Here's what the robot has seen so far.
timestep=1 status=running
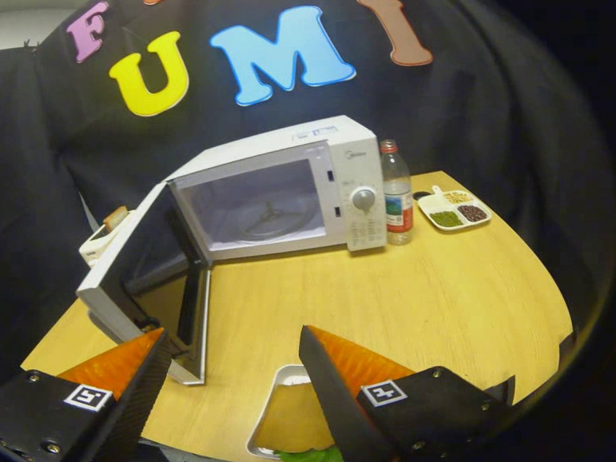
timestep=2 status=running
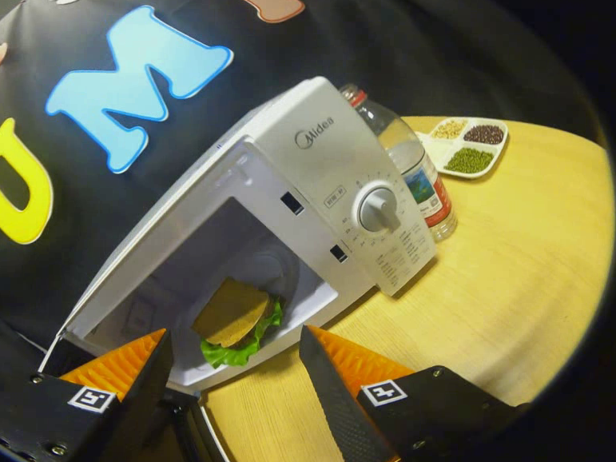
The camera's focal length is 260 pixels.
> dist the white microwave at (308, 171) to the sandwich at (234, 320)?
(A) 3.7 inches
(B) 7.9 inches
(B) 7.9 inches
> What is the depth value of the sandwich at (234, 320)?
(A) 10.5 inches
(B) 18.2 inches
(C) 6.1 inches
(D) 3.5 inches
(A) 10.5 inches
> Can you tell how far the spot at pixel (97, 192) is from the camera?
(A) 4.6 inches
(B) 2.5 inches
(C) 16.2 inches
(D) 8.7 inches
(C) 16.2 inches
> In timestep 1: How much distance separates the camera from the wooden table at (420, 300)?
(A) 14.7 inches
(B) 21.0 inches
(A) 14.7 inches
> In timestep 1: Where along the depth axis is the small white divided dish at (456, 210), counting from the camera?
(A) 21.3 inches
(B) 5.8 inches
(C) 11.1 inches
(A) 21.3 inches
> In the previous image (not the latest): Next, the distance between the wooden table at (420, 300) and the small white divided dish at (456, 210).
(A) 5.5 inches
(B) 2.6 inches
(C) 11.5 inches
(C) 11.5 inches
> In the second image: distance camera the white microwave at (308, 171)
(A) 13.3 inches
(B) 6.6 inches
(B) 6.6 inches
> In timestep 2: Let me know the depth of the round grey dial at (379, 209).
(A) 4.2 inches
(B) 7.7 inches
(B) 7.7 inches
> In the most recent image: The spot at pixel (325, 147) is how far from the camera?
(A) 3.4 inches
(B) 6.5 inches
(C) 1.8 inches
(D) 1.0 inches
(B) 6.5 inches
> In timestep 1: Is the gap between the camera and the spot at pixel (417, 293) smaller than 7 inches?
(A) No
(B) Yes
(A) No
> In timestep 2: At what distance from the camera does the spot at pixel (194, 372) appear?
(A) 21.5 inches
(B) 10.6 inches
(B) 10.6 inches
